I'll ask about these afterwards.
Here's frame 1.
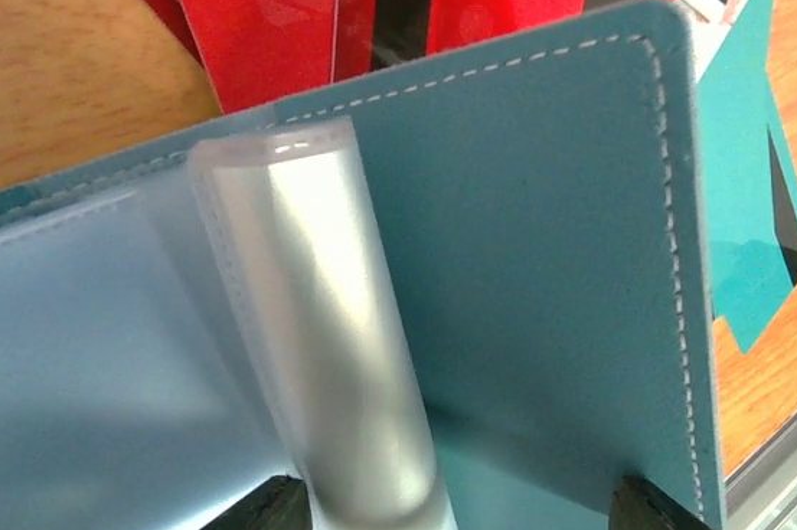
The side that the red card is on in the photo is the left.
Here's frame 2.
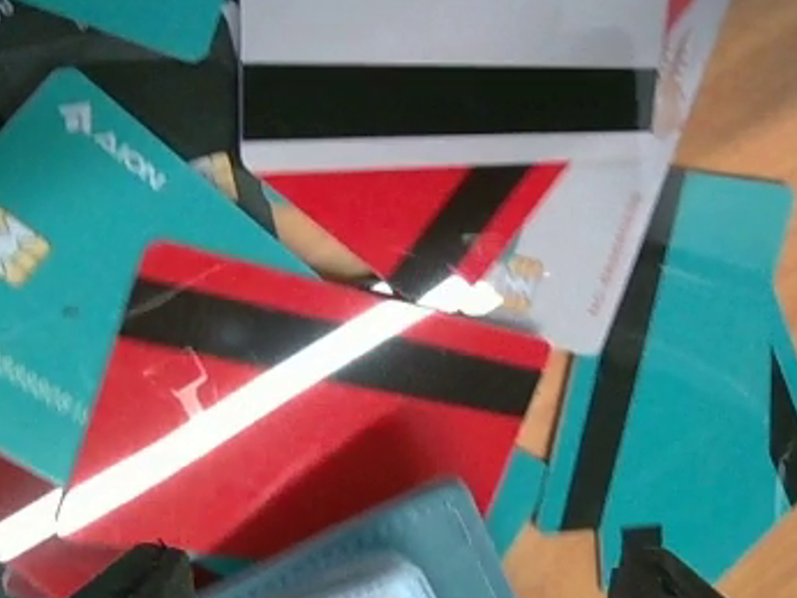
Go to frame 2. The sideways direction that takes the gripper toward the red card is left.
